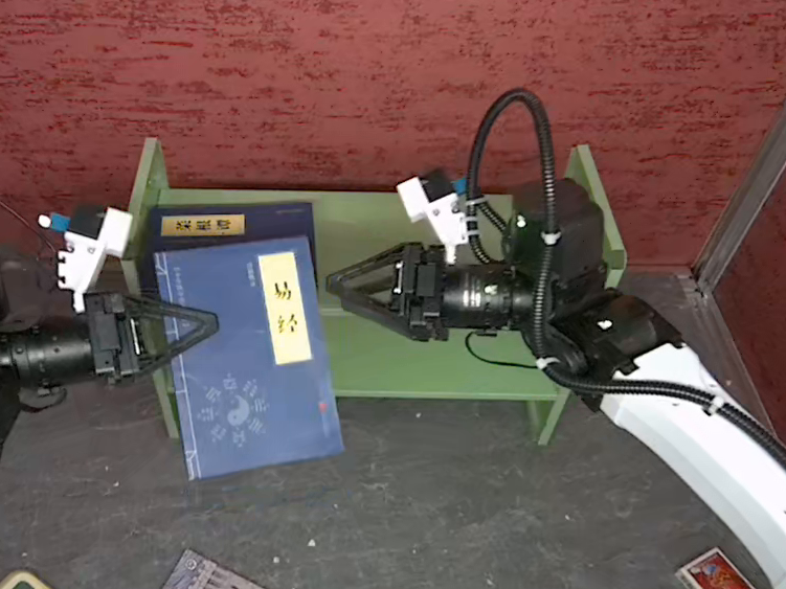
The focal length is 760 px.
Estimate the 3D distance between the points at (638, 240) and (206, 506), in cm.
80.6
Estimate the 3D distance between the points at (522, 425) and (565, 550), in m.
0.182
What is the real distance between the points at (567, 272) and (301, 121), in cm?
57.7
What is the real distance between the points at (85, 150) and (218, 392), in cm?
62.2
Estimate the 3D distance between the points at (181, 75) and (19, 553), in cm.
64.2
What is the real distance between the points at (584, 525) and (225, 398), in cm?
56.6
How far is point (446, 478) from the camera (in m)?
0.990
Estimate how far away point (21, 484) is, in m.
0.992
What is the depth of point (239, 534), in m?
0.942
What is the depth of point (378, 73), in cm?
99.4
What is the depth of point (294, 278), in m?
0.641
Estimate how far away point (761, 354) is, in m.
1.152
